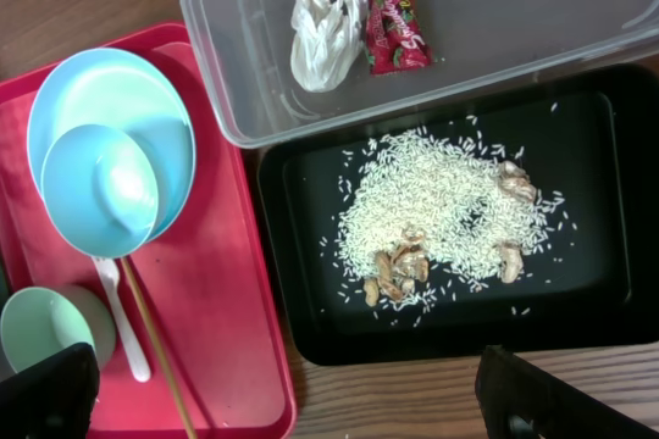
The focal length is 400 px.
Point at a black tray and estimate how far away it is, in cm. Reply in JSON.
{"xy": [605, 304], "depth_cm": 30.0}
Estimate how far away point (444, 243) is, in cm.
32.0
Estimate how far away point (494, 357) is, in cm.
8.7
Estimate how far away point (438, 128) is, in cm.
31.0
